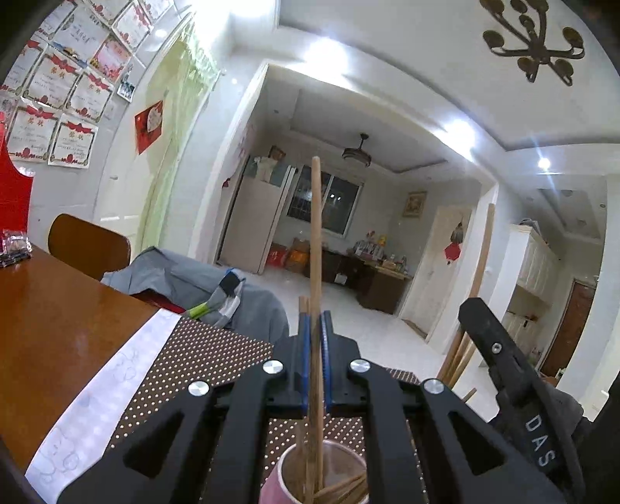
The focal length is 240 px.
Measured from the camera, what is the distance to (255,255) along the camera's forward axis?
3.548 metres

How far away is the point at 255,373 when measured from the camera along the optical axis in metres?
0.075

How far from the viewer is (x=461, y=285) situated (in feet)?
8.718

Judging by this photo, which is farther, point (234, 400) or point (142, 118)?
point (142, 118)

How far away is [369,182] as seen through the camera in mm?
4792

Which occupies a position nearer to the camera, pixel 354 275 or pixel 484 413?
pixel 484 413

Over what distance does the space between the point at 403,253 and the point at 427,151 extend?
1.922 m

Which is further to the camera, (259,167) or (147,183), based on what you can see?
(259,167)

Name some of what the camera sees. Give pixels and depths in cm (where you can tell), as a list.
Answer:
- chair [87,246]
- upright wooden chopstick [316,233]
- pink cup [277,479]
- white cloth [101,403]
- brown dotted placemat [202,361]: 35.3 cm
- wooden table [50,322]

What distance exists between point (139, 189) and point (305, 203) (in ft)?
11.766

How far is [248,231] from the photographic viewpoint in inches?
136.66

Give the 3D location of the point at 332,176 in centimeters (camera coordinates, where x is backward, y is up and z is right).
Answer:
(-470.8, 170.4, 41.7)

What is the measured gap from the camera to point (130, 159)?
1.147 m

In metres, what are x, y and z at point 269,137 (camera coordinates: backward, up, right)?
(-4.134, 2.343, -0.821)

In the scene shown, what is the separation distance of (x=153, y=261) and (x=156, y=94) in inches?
54.14

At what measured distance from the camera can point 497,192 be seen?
234.8cm

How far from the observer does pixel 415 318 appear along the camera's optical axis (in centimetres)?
358.3

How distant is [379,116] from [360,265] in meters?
2.860
